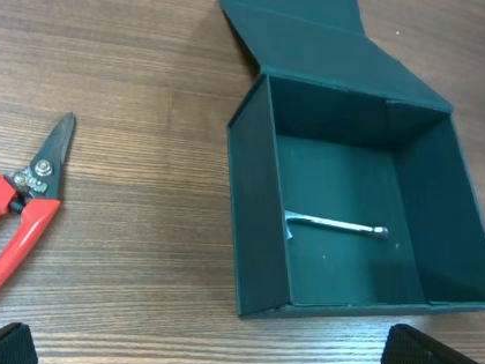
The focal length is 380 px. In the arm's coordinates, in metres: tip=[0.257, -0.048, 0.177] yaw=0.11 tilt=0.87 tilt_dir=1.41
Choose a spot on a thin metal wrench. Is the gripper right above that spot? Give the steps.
Thin metal wrench: pixel (374, 231)
Going straight down, the gripper lands at: (129, 349)
Gap right in the picture: about 0.223 m
Gap up in the picture: about 0.108 m
Picture right, in the arm's axes = (cos(yaw), sin(yaw)) = (cos(0.11), sin(0.11)) = (0.994, 0.110)
Picture up, in the arm's axes = (-sin(yaw), cos(yaw)) = (-0.110, 0.994)
Move = gap right * picture right + gap up * picture up = 0.223 * (0.994, 0.110) + 0.108 * (-0.110, 0.994) = (0.210, 0.132) m
New position = tip + move = (0.257, -0.048) + (0.210, 0.132) = (0.467, 0.084) m
Length of the move = sqrt(0.210^2 + 0.132^2) = 0.248 m
Lined up (within 0.02 m)? 0.248 >= 0.02, so no
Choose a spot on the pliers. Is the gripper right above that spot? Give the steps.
Pliers: pixel (22, 192)
Going straight down, the gripper lands at: (129, 349)
Gap right in the picture: about -0.086 m
Gap up in the picture: about 0.105 m
Picture right, in the arm's axes = (cos(yaw), sin(yaw)) = (cos(0.11), sin(0.11)) = (0.994, 0.110)
Picture up, in the arm's axes = (-sin(yaw), cos(yaw)) = (-0.110, 0.994)
Move = gap right * picture right + gap up * picture up = -0.086 * (0.994, 0.110) + 0.105 * (-0.110, 0.994) = (-0.097, 0.095) m
New position = tip + move = (0.257, -0.048) + (-0.097, 0.095) = (0.160, 0.047) m
Length of the move = sqrt((-0.097)^2 + 0.095^2) = 0.136 m
Lined up (within 0.02 m)? 0.136 >= 0.02, so no
